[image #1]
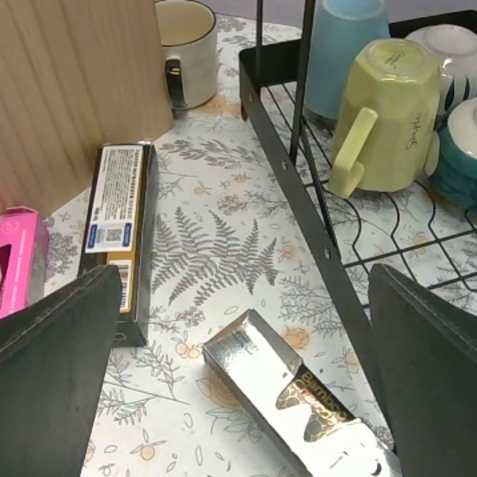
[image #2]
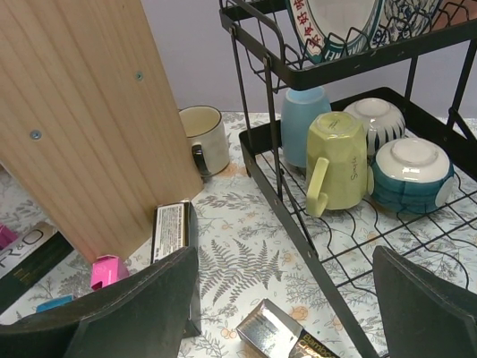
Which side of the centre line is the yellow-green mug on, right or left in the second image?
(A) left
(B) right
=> B
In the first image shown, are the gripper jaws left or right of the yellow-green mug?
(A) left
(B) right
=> A
